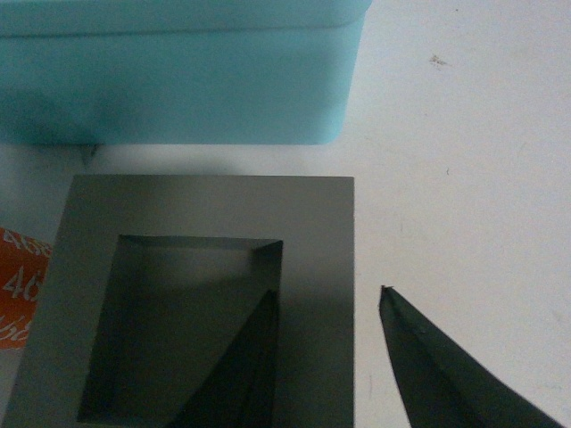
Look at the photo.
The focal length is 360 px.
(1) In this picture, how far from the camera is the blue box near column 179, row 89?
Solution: 15.9 cm.
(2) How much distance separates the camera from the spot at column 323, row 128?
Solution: 18.6 cm.
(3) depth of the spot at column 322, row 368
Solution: 8.7 cm.
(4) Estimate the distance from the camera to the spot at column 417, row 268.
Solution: 17.6 cm.
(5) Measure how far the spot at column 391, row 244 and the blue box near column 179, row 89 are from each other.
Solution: 12.6 cm.
